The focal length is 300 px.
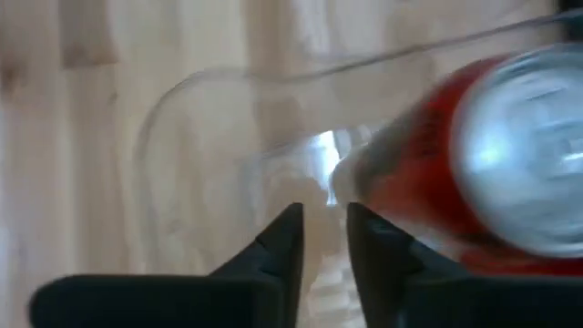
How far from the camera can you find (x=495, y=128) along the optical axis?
7.6 centimetres

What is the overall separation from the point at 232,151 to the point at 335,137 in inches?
2.77

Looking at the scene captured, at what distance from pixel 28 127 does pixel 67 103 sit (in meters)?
0.031

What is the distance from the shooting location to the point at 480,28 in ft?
0.687

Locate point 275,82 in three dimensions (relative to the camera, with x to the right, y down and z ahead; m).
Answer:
(-0.015, -0.058, 0.206)

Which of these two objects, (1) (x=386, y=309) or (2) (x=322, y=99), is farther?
(2) (x=322, y=99)

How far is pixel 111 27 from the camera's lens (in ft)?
0.691

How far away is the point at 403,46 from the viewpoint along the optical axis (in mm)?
208

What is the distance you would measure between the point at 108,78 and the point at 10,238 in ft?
0.405

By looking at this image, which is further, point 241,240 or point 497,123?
point 241,240

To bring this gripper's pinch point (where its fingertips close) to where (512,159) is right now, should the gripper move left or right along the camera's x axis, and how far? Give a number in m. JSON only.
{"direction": "right", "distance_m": 0.044}

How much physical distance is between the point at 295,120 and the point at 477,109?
0.135 metres

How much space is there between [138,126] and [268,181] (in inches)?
3.86

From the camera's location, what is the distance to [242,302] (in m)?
0.036

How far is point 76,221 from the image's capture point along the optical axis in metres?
0.195

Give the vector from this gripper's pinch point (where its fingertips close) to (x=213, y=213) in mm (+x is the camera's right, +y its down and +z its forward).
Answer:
(-66, 13, 86)

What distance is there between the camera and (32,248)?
19.3cm

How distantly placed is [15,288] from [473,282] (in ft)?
0.863

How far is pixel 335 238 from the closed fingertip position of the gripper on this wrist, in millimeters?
90

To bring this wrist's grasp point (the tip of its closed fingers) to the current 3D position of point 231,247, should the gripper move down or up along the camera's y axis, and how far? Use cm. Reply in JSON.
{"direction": "down", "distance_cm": 3.5}

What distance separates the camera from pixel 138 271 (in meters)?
0.191

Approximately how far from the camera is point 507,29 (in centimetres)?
20.9

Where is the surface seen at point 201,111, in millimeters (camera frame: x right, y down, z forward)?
(-66, -37, 203)

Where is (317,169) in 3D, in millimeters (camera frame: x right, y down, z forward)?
(13, 2, 199)
